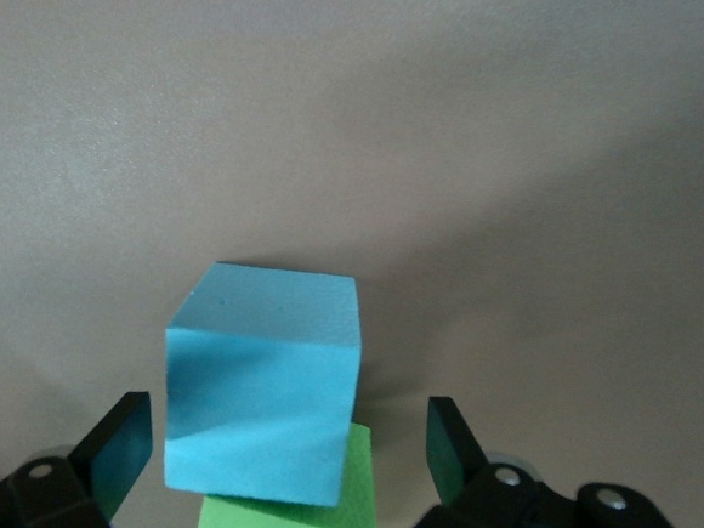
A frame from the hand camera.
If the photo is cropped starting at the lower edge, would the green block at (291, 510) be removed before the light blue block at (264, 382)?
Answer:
yes
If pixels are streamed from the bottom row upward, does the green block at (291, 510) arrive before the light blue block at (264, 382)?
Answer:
yes
